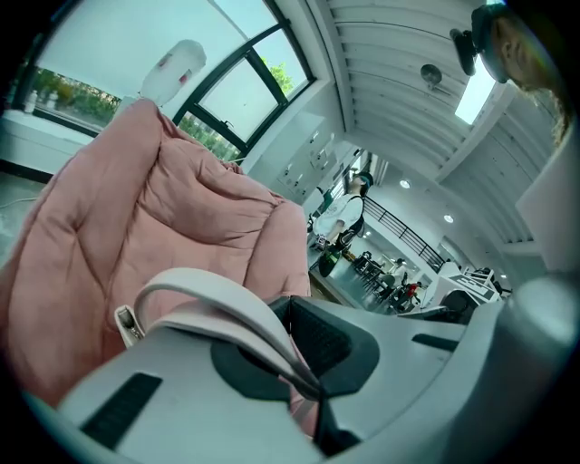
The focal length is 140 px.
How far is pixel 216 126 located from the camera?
125.1 centimetres

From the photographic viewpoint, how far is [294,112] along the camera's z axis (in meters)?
1.498

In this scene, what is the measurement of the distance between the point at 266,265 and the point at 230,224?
0.546 ft

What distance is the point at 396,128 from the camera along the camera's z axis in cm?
162.0

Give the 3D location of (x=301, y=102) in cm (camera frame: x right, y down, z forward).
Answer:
(18.2, -175.0, 148.7)

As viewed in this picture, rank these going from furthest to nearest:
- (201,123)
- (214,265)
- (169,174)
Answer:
(201,123)
(214,265)
(169,174)

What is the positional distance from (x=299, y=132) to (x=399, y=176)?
466.6 centimetres

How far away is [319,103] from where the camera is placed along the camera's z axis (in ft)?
5.147

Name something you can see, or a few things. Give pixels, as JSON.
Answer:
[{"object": "small buckle", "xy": [126, 320]}, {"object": "pale strap", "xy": [212, 303]}]

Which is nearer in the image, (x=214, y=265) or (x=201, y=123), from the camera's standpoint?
(x=214, y=265)

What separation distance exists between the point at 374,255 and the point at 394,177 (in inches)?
116.54

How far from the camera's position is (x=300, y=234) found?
0.492 meters

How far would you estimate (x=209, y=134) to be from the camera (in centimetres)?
130.7

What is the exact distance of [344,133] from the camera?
2.456 metres

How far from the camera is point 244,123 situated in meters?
1.441

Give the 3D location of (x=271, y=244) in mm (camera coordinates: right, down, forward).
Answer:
(-54, 47, 445)

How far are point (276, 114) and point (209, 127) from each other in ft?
3.030

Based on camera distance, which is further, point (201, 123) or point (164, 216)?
point (201, 123)
